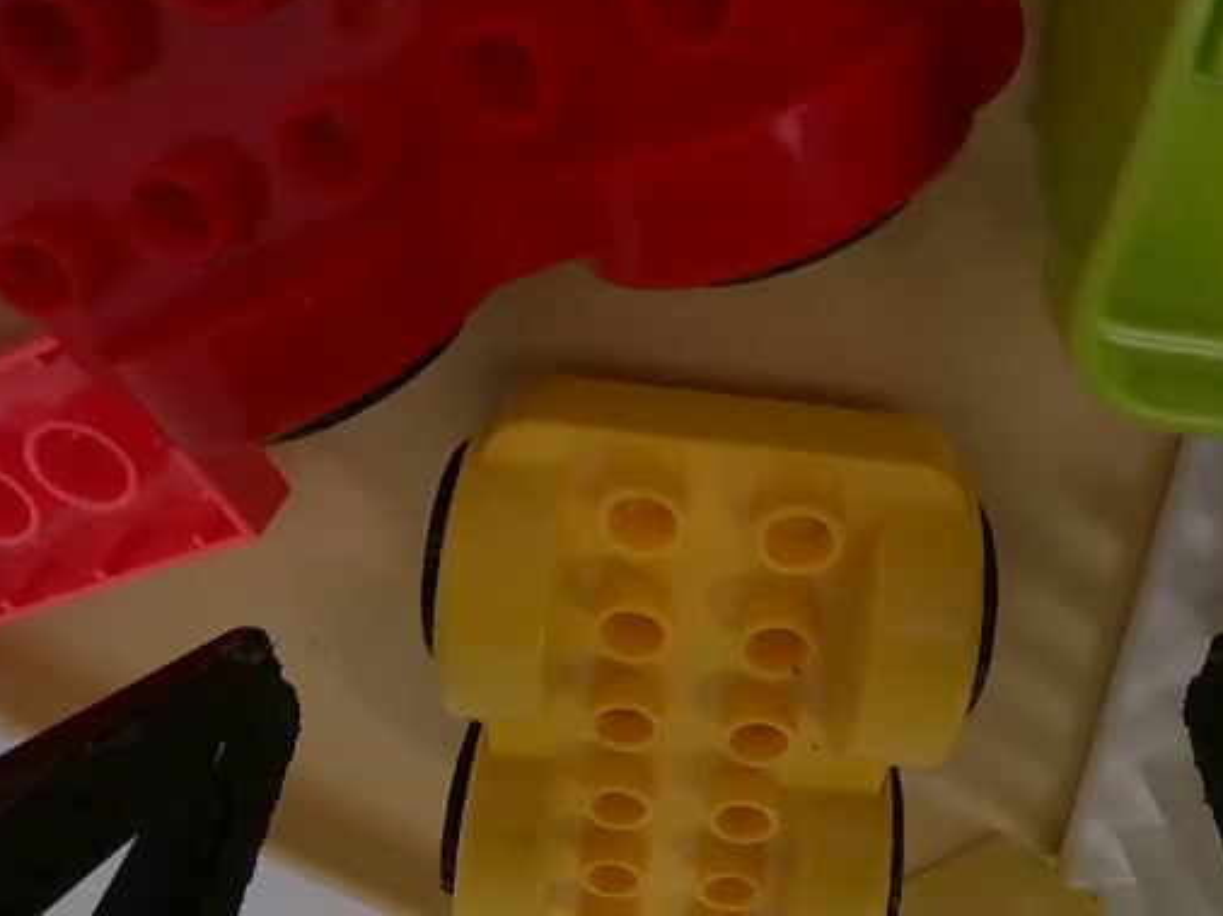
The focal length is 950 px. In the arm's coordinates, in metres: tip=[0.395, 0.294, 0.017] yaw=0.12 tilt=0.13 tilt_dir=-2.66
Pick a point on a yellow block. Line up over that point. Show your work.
Yellow block: at (714, 600)
Going straight down, the gripper lands at: (744, 634)
Gap right in the picture: about -0.004 m
Gap up in the picture: about 0.002 m
Picture right, in the arm's axes = (cos(yaw), sin(yaw)) = (cos(0.12), sin(0.12)) = (0.993, 0.120)
Picture up, in the arm's axes = (-sin(yaw), cos(yaw)) = (-0.120, 0.993)
Move = gap right * picture right + gap up * picture up = -0.004 * (0.993, 0.120) + 0.002 * (-0.120, 0.993) = (-0.004, 0.002) m
Target = tip + move = (0.395, 0.294) + (-0.004, 0.002) = (0.391, 0.296) m
Length of the move = sqrt((-0.004)^2 + 0.002^2) = 0.004 m
Lined up already (within 0.02 m)? 0.004 < 0.02, so yes
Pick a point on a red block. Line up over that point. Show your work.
Red block: at (68, 499)
Going straight down, the gripper lands at: (744, 634)
Gap right in the picture: about -0.079 m
Gap up in the picture: about 0.007 m
Picture right, in the arm's axes = (cos(yaw), sin(yaw)) = (cos(0.12), sin(0.12)) = (0.993, 0.120)
Picture up, in the arm's axes = (-sin(yaw), cos(yaw)) = (-0.120, 0.993)
Move = gap right * picture right + gap up * picture up = -0.079 * (0.993, 0.120) + 0.007 * (-0.120, 0.993) = (-0.079, -0.003) m
Target = tip + move = (0.395, 0.294) + (-0.079, -0.003) = (0.316, 0.291) m
Length of the move = sqrt((-0.079)^2 + (-0.003)^2) = 0.079 m
Lined up already (within 0.02 m)? 0.079 >= 0.02, so no
